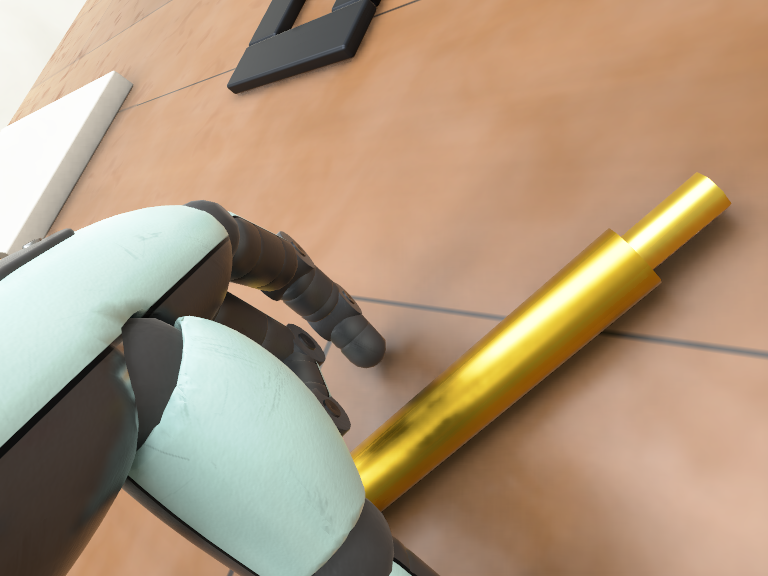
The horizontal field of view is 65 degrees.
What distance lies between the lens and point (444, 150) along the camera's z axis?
20.4 cm

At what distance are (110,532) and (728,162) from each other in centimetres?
23.9

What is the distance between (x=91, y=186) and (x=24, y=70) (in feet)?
7.475

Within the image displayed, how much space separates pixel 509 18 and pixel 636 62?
0.063 metres

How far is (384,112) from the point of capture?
0.240 metres

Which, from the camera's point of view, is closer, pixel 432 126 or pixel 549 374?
pixel 549 374

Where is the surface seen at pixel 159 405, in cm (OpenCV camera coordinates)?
(-2.7, 1.4, 7.4)

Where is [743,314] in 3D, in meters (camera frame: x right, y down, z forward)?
(0.070, 0.005, 0.119)

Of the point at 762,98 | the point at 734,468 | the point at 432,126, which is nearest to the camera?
the point at 734,468

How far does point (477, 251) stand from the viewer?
0.173m

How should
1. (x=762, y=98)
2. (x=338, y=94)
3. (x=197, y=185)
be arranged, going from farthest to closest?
(x=197, y=185) > (x=338, y=94) > (x=762, y=98)

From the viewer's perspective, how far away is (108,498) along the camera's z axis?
0.066 m

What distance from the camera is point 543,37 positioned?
0.197 m

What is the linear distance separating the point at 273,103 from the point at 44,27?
8.355 ft

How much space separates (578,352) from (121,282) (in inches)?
3.91

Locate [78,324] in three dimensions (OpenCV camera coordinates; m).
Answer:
(-0.034, 0.004, 0.069)

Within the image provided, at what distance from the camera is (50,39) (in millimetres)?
2359

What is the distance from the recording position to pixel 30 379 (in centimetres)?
6.0

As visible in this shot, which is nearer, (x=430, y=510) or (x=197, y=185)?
(x=430, y=510)

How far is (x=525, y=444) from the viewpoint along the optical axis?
137 mm

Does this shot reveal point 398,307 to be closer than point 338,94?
Yes

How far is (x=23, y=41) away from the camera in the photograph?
229.8 cm

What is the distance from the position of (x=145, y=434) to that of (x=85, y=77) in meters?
0.765
